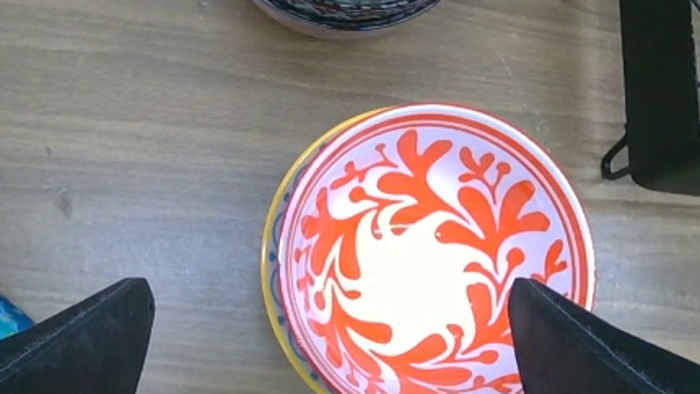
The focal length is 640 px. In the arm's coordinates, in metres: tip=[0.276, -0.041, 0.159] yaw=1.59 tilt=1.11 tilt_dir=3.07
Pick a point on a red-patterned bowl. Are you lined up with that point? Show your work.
Red-patterned bowl: at (428, 205)
Spot straight below the gripper: (303, 314)
Offset right in the picture ≈ 0.055 m
Offset up in the picture ≈ 0.047 m
Picture right, in the arm's axes = (cos(yaw), sin(yaw)) = (cos(1.59), sin(1.59)) = (-0.019, 1.000)
Picture up, in the arm's axes = (-sin(yaw), cos(yaw)) = (-1.000, -0.019)
Move = offset right * picture right + offset up * picture up = 0.055 * (-0.019, 1.000) + 0.047 * (-1.000, -0.019) = (-0.048, 0.054) m
Target = tip + move = (0.276, -0.041) + (-0.048, 0.054) = (0.228, 0.013) m
Length of the move = sqrt((-0.048)^2 + 0.054^2) = 0.072 m
Lined up (within 0.02 m)? 0.072 >= 0.02, so no
